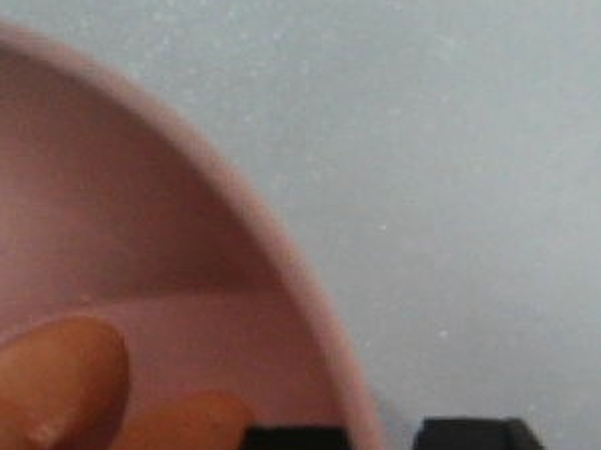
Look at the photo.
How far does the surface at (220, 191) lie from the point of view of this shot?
15.5 centimeters
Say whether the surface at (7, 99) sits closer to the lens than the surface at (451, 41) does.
Yes
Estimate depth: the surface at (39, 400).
14.5 centimeters
